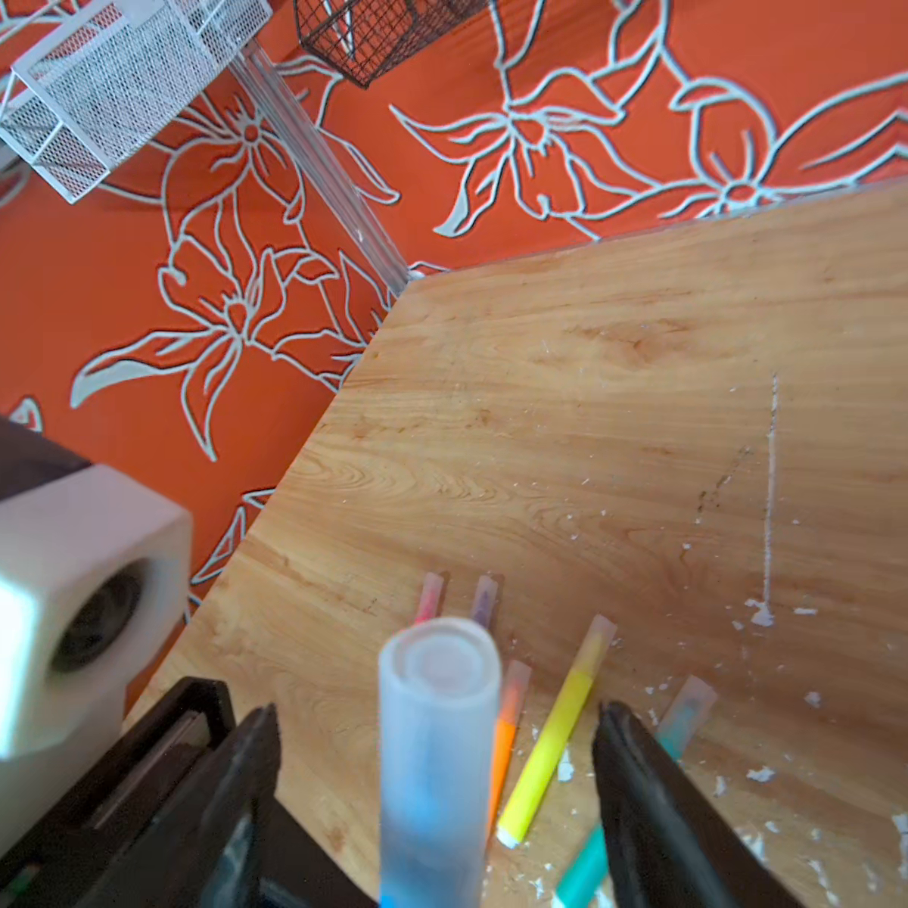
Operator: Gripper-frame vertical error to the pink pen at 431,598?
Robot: 0.209 m down
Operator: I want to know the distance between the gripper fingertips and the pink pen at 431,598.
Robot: ~0.336 m
